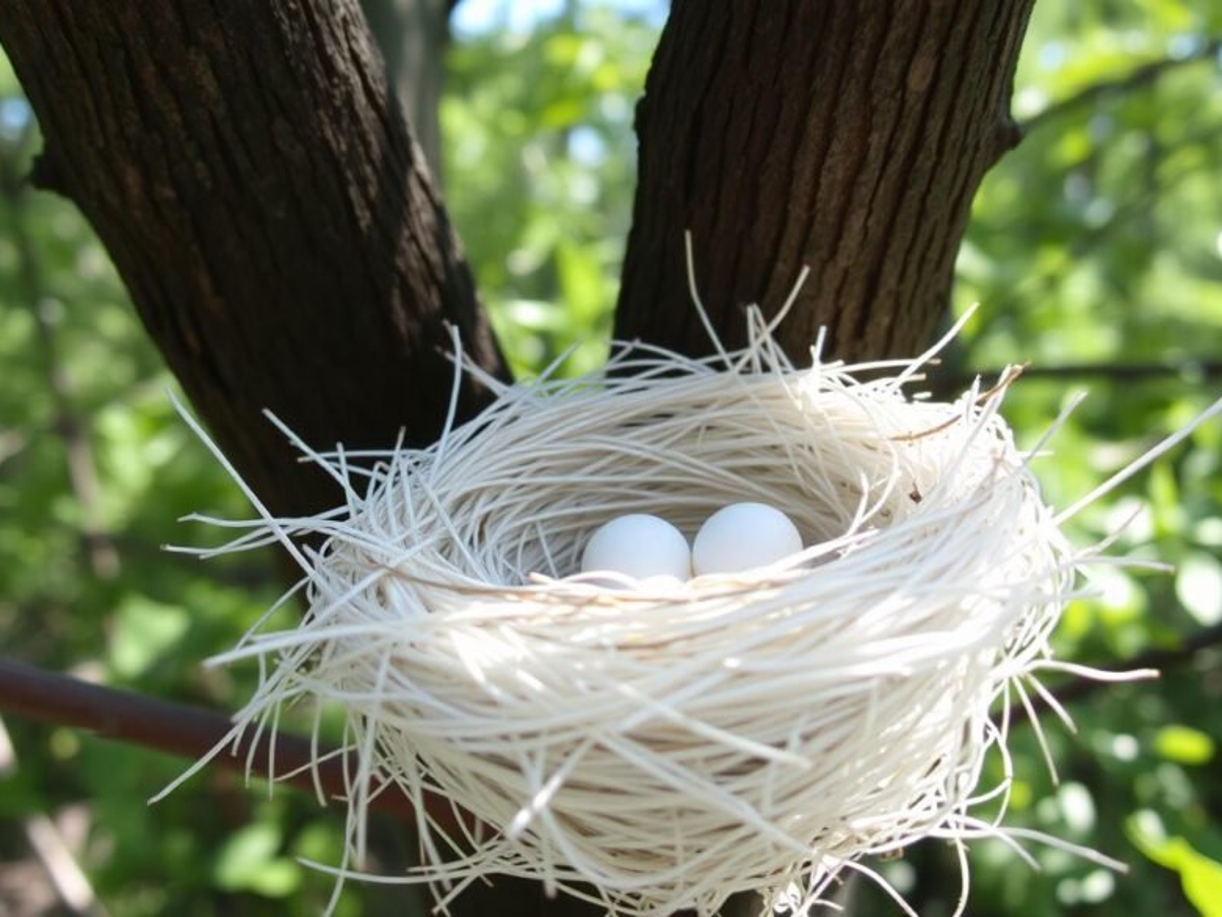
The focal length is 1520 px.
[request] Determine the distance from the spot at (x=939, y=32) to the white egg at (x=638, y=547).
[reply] 11.9 cm
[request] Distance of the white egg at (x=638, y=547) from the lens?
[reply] 32.0 cm
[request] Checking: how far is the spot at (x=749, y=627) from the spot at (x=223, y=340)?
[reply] 12.9 cm
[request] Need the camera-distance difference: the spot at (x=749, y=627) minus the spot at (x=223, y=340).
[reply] -6.1 cm
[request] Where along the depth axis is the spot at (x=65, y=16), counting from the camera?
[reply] 26.7 cm
